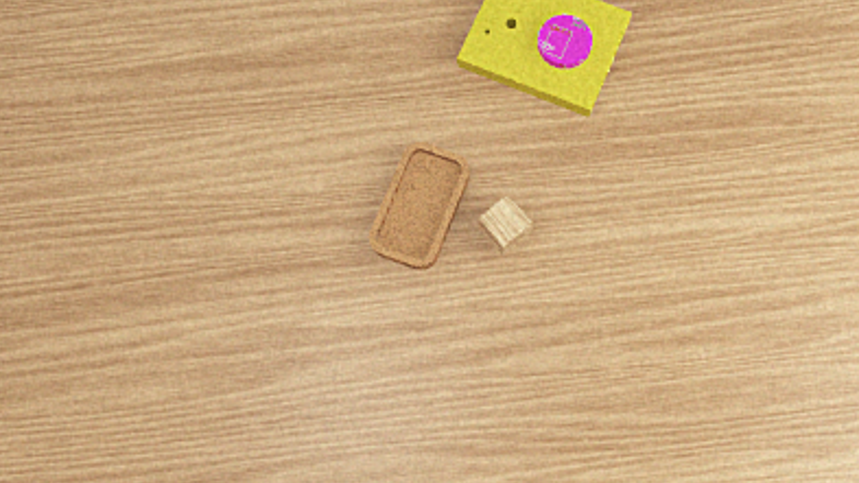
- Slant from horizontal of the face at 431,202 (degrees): 1°
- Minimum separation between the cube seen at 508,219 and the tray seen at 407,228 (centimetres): 2.3 cm
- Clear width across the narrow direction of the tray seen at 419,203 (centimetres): 4.7 cm
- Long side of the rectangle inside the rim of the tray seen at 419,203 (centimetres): 9.1 cm
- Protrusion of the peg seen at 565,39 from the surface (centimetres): 0.9 cm
